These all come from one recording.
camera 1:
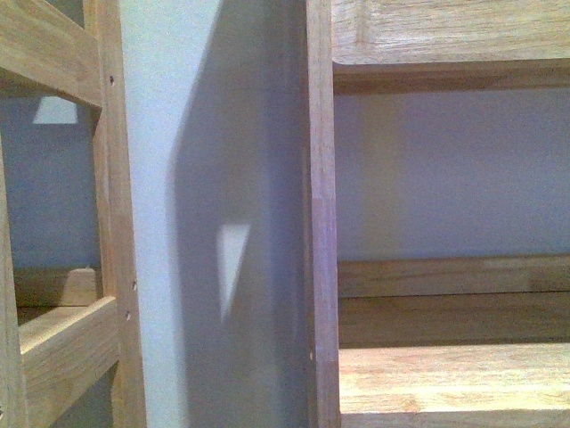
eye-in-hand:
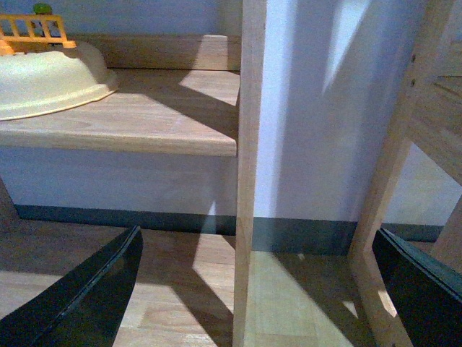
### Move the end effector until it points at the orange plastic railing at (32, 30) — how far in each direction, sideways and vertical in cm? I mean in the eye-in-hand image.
Shift it 24.1 cm left and 5.1 cm up.

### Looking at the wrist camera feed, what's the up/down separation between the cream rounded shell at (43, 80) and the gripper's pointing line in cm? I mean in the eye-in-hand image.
You need 0.9 cm up.

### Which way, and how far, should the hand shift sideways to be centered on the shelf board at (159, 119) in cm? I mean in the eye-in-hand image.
8.2 cm left, roughly.

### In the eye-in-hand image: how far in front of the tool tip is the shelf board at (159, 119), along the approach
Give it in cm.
Around 21.0 cm to go.

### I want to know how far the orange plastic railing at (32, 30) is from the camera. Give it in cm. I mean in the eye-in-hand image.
Its depth is about 33.6 cm.

